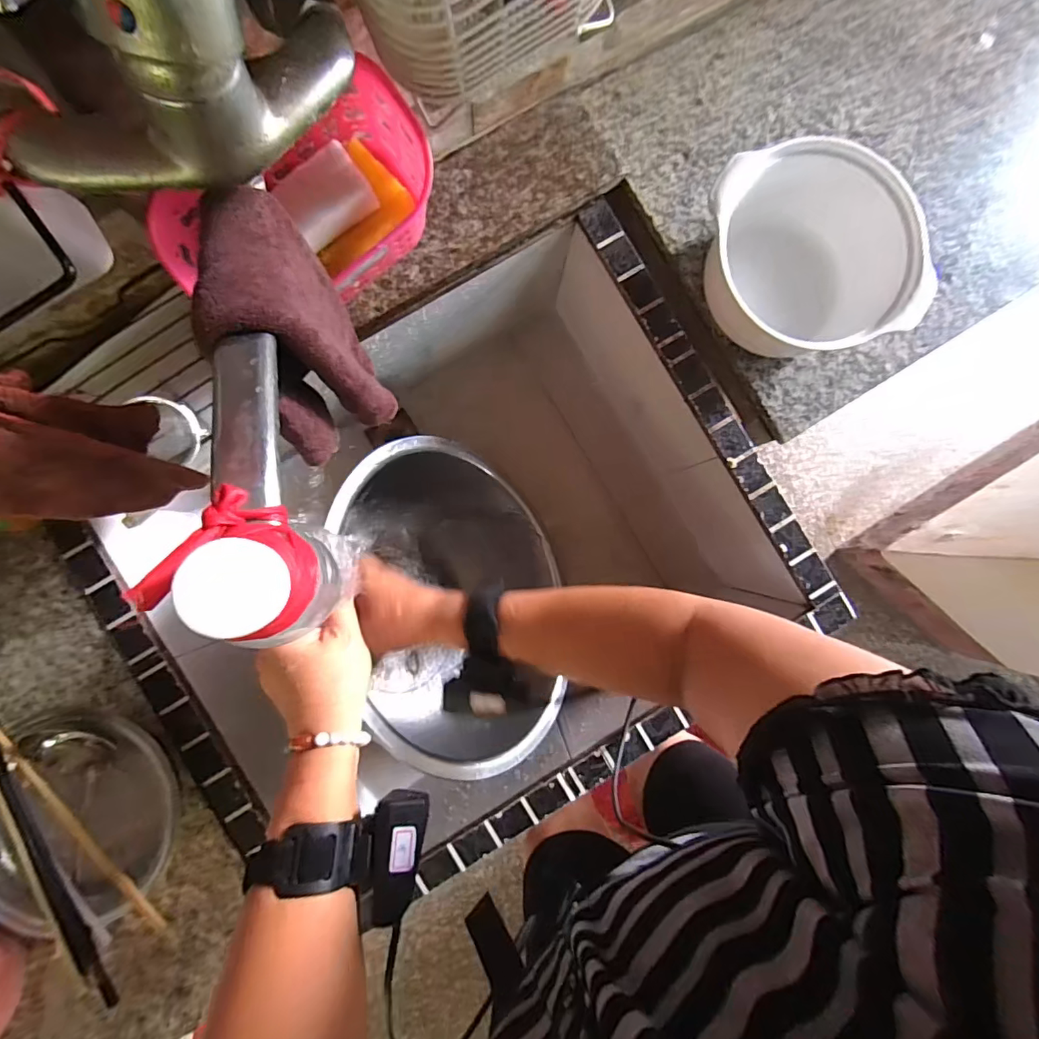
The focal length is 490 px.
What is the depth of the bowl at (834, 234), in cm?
46.9
